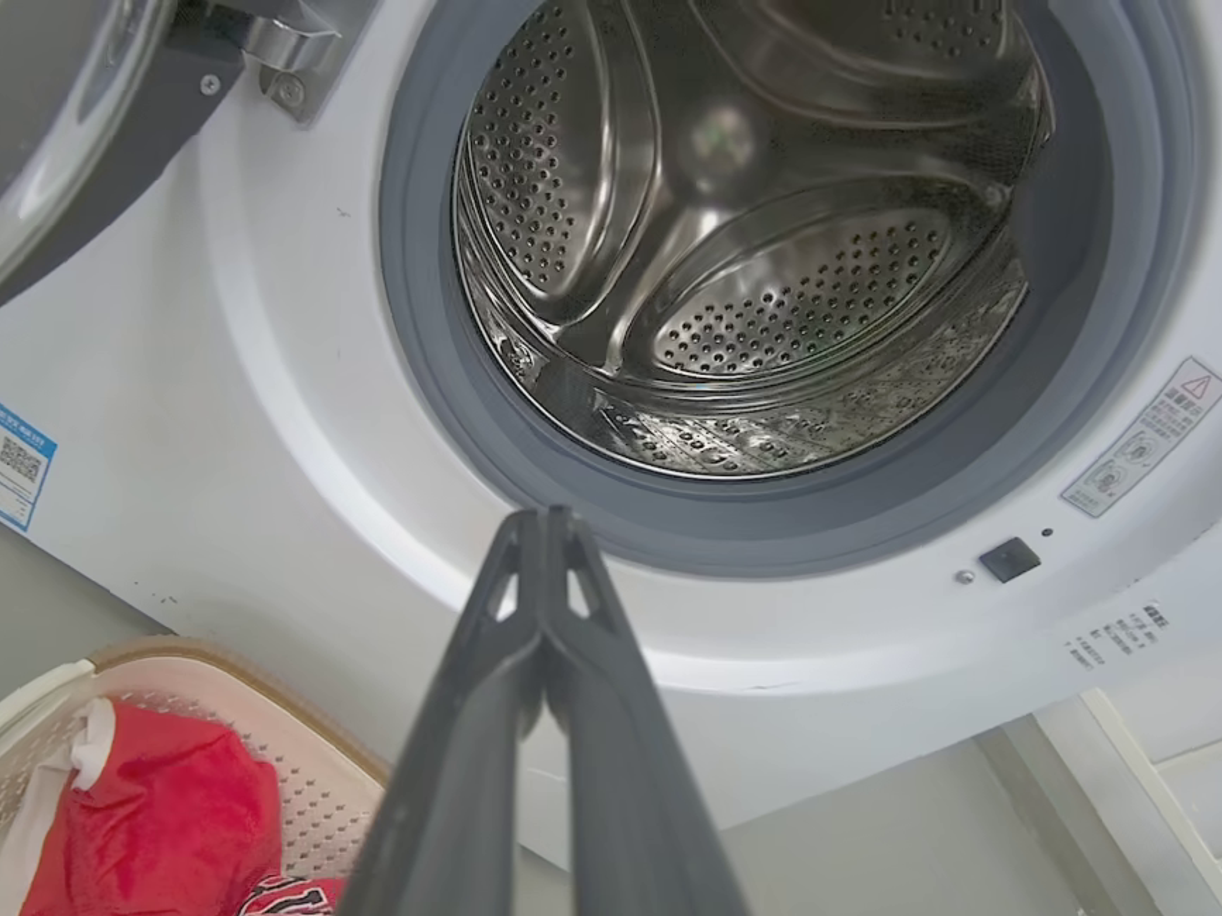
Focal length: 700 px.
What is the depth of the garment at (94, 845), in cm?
39.9
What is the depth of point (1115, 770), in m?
1.604
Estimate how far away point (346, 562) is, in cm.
43.4
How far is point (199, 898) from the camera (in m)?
0.399
